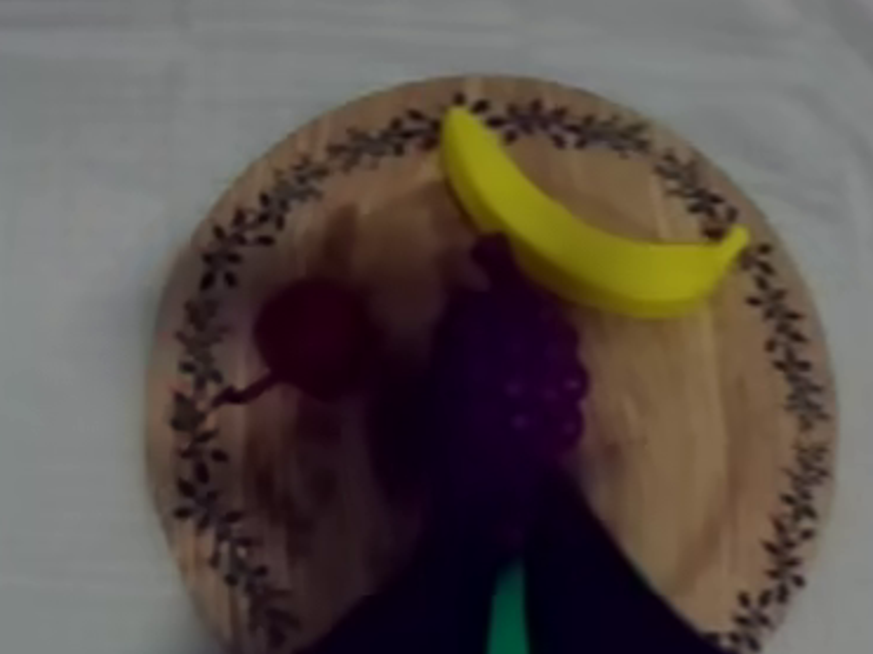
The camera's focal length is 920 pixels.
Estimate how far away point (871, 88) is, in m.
0.467
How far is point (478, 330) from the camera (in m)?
0.344
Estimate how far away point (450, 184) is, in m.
0.398
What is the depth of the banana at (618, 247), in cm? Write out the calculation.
Physical size ≈ 12.4 cm
Endpoints: (448, 175), (715, 288)
Apparent size = sqrt((715 - 448)^2 + (288 - 175)^2) = 290 px
Depth = focal length * physical size / apparent size = 920 * 12.4 / 290 = 39.3 cm
